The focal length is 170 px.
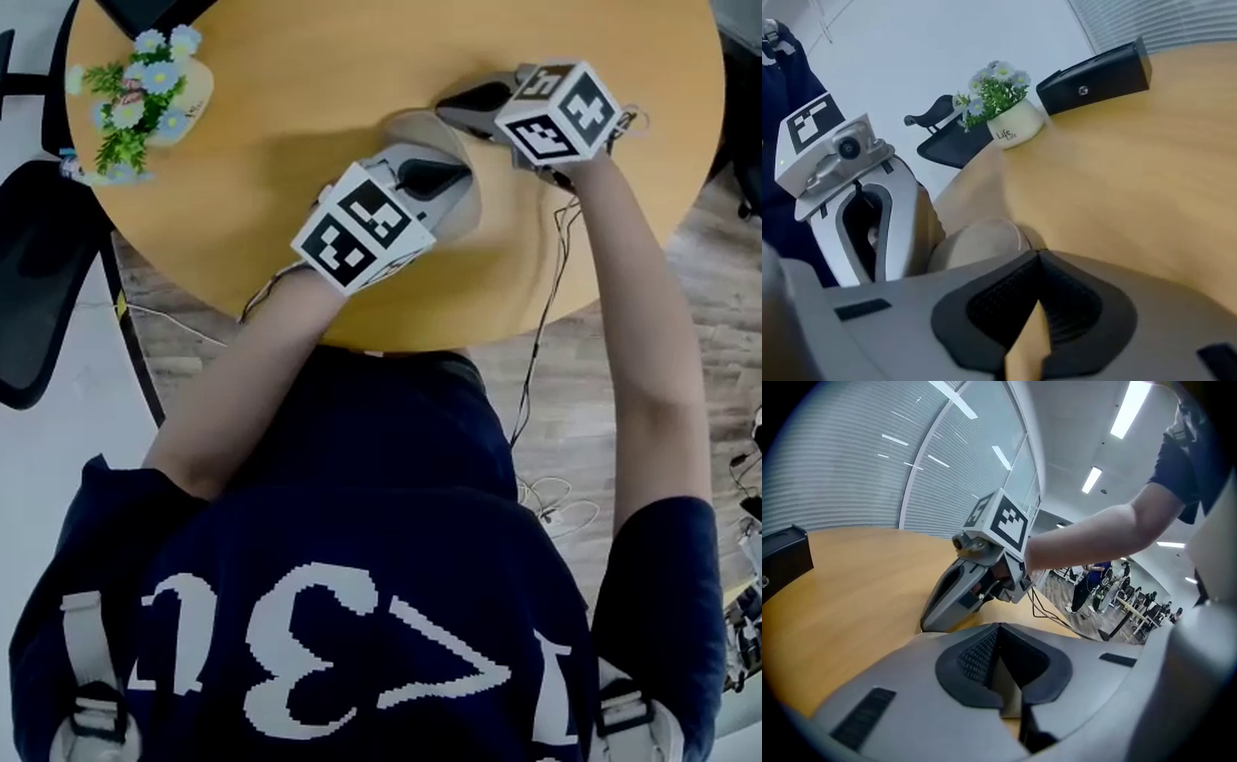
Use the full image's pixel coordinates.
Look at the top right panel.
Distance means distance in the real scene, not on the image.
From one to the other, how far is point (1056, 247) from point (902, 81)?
1.244 metres

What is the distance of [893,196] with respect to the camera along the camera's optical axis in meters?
0.120

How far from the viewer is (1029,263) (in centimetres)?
9.8

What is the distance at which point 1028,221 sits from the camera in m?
0.177

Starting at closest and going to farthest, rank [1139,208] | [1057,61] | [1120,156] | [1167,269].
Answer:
[1167,269], [1139,208], [1120,156], [1057,61]

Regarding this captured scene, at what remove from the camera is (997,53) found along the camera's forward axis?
828 millimetres

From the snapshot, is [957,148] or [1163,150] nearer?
[1163,150]

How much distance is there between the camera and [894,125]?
3.380 feet

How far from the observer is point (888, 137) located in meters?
1.068

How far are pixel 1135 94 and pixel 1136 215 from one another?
244 millimetres

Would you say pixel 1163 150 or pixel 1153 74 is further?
pixel 1153 74

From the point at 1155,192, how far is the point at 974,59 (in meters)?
1.128

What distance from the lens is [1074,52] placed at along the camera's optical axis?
0.702 m

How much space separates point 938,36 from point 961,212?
1.103 metres

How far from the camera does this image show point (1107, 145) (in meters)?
0.170

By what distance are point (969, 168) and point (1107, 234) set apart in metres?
0.433

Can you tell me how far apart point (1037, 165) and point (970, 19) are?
110.0cm

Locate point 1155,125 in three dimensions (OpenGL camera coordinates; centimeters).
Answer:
(17.6, 7.1, -13.0)

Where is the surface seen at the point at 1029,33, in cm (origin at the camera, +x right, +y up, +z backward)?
(13.9, 94.6, -75.2)

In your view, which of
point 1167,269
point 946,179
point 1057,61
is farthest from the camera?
point 946,179

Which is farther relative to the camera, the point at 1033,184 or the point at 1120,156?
the point at 1033,184

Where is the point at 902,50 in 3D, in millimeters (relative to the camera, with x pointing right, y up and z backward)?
(-656, 829, -814)

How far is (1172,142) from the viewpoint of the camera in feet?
0.340
